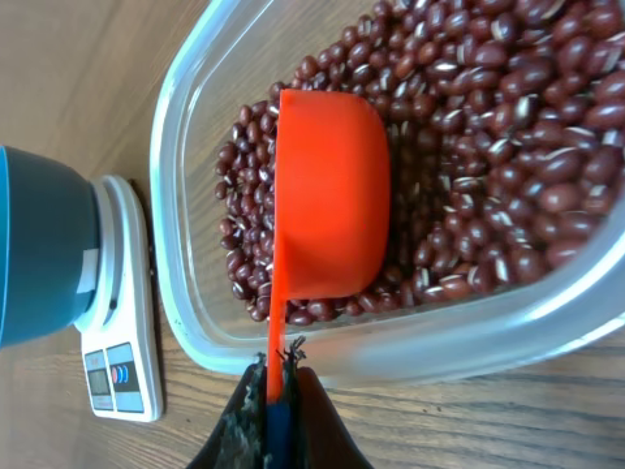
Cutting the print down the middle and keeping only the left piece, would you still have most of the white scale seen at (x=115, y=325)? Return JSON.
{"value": "yes"}

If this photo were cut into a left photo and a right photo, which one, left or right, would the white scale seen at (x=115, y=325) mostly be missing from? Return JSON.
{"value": "right"}

